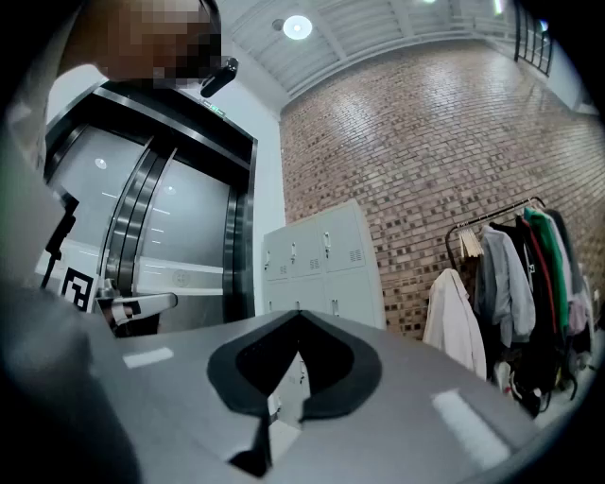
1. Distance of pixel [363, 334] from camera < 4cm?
Nope
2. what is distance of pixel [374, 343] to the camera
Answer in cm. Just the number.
5.8
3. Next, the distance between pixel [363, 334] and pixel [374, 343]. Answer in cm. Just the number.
1.1
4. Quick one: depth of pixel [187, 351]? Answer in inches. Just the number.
1.6
